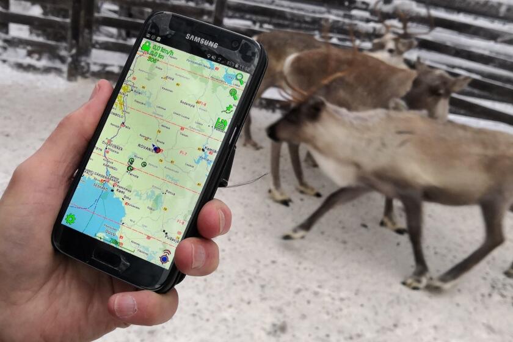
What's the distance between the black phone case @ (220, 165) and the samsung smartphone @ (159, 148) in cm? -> 3.4 centimetres.
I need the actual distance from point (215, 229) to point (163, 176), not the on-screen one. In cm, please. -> 4.0 centimetres.
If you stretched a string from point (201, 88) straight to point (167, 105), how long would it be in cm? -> 2.1 centimetres.
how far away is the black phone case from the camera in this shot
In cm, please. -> 34.2 centimetres.
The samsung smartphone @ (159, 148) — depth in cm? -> 34.6 centimetres.
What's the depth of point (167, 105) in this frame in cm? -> 34.7 centimetres.
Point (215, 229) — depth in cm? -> 33.5 centimetres.
